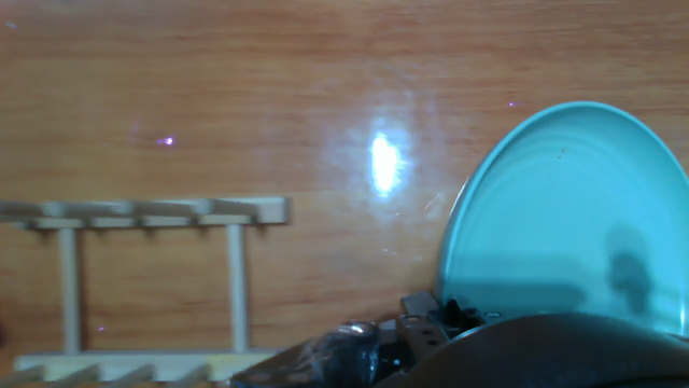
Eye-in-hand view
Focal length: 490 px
[request] Judging by depth only, is pixel (528, 255) nearer to the viewer than the dish rack @ (151, 269)? Reply YES or NO.
[reply] YES.
[request] Please report the distance between the lens and pixel (162, 94). (Unit: metres)
[reply] 0.382
[request] Is pixel (224, 224) more than 0.2m from where the picture was taken? Reply YES or NO.
[reply] YES.
[request] From where this photo was taken, how far away is pixel (164, 132) in metres?
[reply] 0.381
[request] Depth reading at pixel (238, 182) in metres?
[reply] 0.374
[request] How far does pixel (162, 94) sit from pixel (164, 132) in metres?
[reply] 0.030
